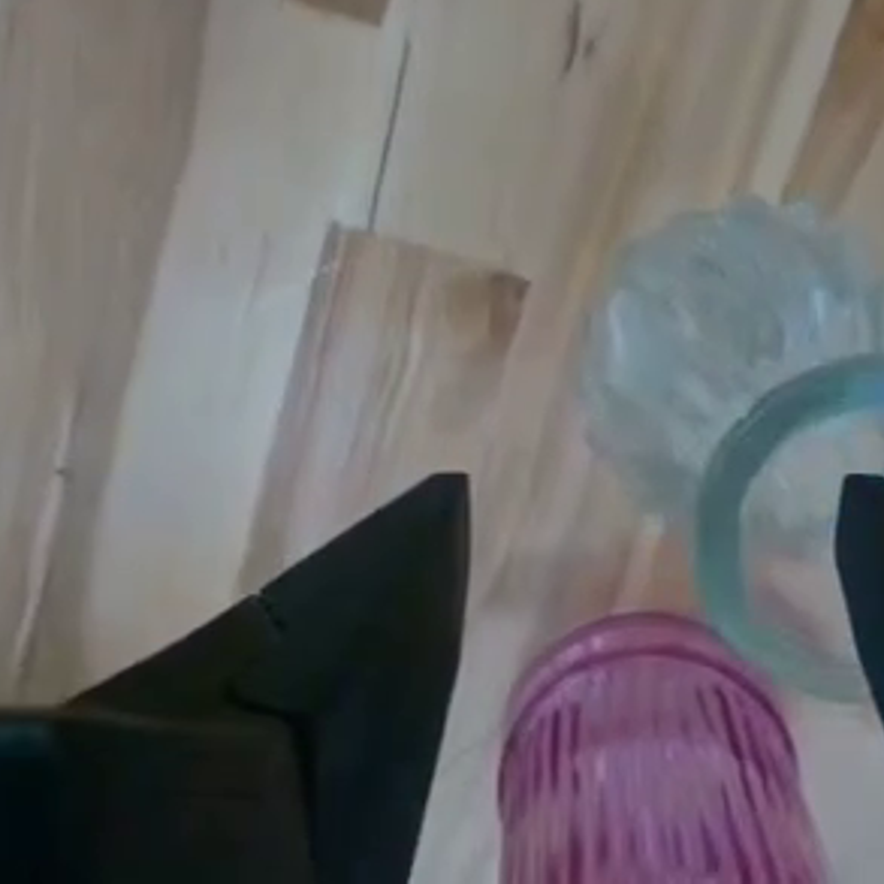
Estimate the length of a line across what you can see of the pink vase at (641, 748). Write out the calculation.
Actual span ~ 5.9 cm
Endpoints: (505, 748), (791, 748)
Span in pixels = 791 - 505 = 286 px
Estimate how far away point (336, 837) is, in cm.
6.2
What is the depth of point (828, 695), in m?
0.23
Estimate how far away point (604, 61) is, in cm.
19.6
